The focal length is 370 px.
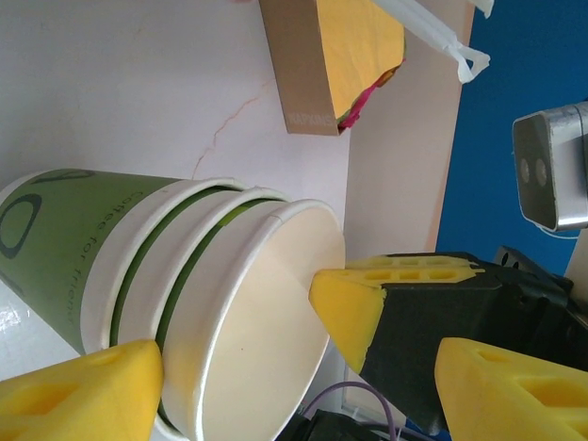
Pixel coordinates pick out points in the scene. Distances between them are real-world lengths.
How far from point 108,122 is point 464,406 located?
8.71 inches

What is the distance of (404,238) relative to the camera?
0.60m

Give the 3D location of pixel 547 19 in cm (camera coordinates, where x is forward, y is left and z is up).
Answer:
(44.0, -30.3, 24.1)

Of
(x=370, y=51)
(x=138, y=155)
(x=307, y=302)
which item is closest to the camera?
(x=307, y=302)

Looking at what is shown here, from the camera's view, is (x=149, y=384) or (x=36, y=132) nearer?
(x=149, y=384)

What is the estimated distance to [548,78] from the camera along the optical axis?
1.490ft

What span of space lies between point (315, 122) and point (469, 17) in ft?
0.97

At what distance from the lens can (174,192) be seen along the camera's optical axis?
0.376 feet

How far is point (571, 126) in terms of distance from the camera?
11.6 cm

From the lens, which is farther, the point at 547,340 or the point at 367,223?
the point at 367,223

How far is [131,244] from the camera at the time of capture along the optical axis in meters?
0.10

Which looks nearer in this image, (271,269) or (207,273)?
(207,273)

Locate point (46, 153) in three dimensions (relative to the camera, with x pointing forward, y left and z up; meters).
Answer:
(0.190, 0.128, 0.035)

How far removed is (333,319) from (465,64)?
11.8 centimetres

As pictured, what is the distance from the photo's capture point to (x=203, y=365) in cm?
8.4

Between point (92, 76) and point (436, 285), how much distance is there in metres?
0.20

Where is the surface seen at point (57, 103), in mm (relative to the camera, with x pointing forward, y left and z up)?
(190, 122, 61)

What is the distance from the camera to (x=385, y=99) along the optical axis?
55.5cm

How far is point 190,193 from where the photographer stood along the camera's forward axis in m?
0.12

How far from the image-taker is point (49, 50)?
0.597 feet

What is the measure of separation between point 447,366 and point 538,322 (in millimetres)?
55

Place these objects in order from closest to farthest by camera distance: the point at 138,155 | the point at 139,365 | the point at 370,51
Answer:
the point at 139,365 → the point at 138,155 → the point at 370,51
